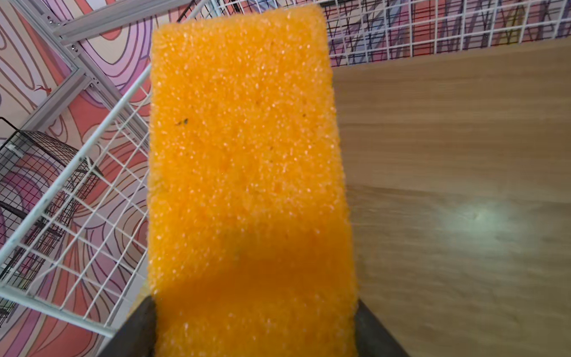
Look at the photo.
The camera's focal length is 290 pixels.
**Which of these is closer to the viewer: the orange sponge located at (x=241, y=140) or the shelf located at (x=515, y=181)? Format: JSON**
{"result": "orange sponge"}

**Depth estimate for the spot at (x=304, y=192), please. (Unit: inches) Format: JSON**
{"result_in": 3.7}

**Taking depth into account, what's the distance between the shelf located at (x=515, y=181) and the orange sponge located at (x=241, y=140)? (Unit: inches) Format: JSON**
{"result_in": 4.4}

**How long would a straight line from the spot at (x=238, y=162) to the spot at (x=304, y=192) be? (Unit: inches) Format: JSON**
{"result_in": 0.9}

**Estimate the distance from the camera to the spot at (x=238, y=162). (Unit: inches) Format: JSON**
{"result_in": 3.7}

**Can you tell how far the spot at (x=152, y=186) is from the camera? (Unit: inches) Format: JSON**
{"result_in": 3.7}

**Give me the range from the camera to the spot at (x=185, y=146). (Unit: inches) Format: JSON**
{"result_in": 3.7}

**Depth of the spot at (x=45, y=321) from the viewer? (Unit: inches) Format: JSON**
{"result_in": 22.1}

